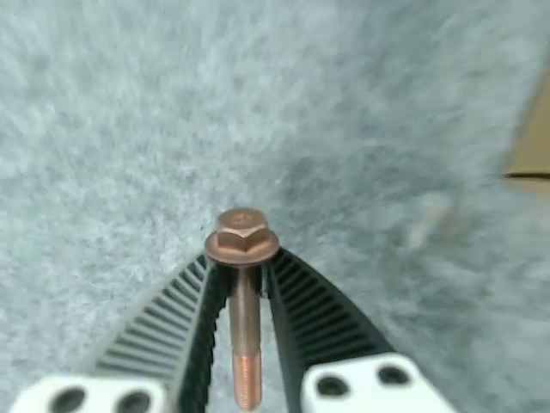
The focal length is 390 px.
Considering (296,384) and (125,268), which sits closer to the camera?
(296,384)

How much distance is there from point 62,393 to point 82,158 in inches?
4.69

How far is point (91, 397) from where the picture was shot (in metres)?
0.068

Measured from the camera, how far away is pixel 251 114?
0.535 ft

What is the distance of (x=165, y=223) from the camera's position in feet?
0.552

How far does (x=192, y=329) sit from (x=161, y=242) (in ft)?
0.283

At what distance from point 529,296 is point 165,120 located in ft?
0.578

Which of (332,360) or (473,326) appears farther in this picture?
(473,326)

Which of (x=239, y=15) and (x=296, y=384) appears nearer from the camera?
(x=296, y=384)

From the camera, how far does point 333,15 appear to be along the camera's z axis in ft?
0.531

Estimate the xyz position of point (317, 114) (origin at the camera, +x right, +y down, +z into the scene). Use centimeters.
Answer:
(1.9, -4.0, 16.4)

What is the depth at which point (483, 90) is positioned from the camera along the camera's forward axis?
16.9cm

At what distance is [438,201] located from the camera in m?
0.168

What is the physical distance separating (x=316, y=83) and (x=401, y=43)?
4.0cm

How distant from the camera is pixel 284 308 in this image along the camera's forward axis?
99 millimetres

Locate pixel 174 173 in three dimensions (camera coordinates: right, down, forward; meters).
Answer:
(-0.042, -0.015, 0.166)

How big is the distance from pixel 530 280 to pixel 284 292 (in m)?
0.129

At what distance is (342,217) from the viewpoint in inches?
6.55

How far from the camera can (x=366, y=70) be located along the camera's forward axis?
16.4 centimetres

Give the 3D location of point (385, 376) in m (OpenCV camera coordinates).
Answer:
(0.022, 0.033, 0.077)
